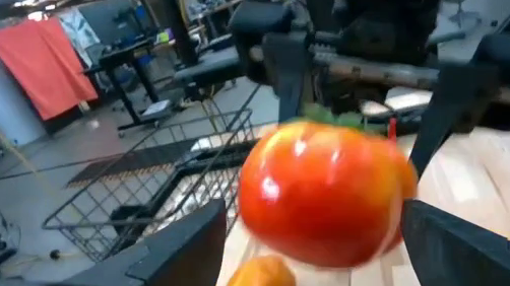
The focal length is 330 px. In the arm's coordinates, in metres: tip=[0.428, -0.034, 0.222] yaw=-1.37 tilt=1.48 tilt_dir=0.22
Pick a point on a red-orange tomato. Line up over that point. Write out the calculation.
Red-orange tomato: pixel (328, 181)
Where the gripper would land: (324, 240)
Offset right in the picture: about 0.006 m
Offset up in the picture: about 0.011 m
Picture right, in the arm's axes = (cos(yaw), sin(yaw)) = (cos(-1.37), sin(-1.37)) = (0.199, -0.980)
Picture up, in the arm's axes = (-sin(yaw), cos(yaw)) = (0.980, 0.199)
Move = offset right * picture right + offset up * picture up = 0.006 * (0.199, -0.980) + 0.011 * (0.980, 0.199) = (0.012, -0.004) m
New position = tip + move = (0.428, -0.034) + (0.012, -0.004) = (0.440, -0.038) m
Length of the move = sqrt(0.012^2 + (-0.004)^2) = 0.013 m
Lined up to begin with (within 0.02 m)? 0.013 < 0.02, so yes
